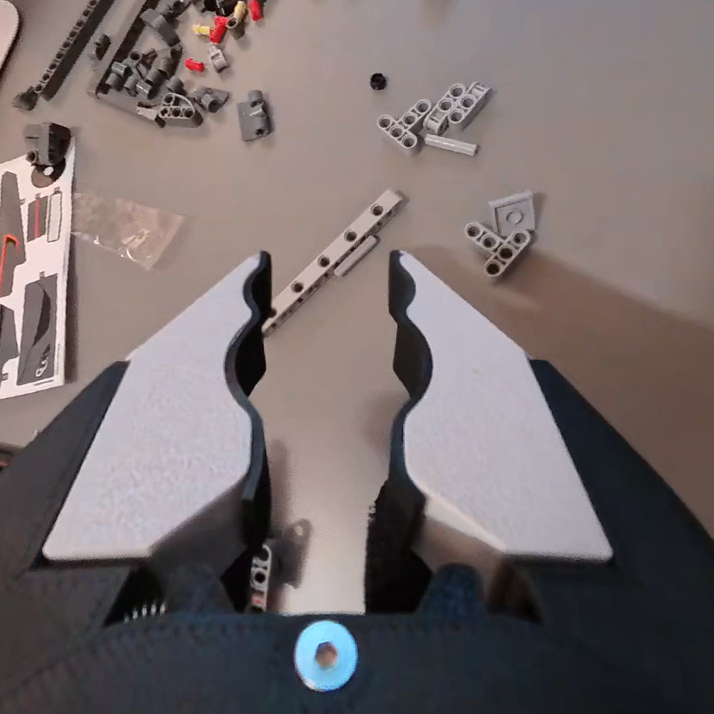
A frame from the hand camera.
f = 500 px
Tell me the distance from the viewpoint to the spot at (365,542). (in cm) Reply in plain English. The camera is 19.9 cm from the spot at (365,542).
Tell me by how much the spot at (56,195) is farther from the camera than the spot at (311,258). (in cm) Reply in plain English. 4.1 cm, approximately.
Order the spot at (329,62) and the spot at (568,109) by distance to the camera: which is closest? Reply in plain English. The spot at (568,109) sits closer.
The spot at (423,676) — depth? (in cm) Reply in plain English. 5.1 cm from the camera.
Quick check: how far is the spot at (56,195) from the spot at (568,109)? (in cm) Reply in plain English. I'd say 26.7 cm.
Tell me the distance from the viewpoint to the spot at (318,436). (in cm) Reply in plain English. Maybe 21.0 cm.
